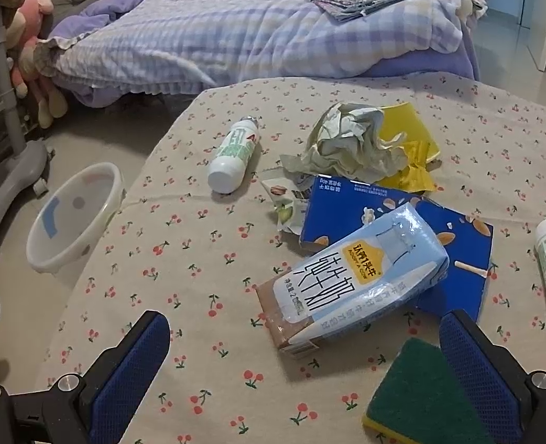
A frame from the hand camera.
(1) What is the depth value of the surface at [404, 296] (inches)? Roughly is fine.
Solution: About 7in from the camera.
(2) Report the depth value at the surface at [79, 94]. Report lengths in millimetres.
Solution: Its depth is about 1236mm.
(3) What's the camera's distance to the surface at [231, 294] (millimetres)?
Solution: Estimated at 255mm.
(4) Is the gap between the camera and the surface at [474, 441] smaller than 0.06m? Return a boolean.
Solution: false
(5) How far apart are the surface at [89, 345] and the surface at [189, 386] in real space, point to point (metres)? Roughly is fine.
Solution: Estimated: 0.11m.
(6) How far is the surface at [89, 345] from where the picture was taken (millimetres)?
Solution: Approximately 237mm.
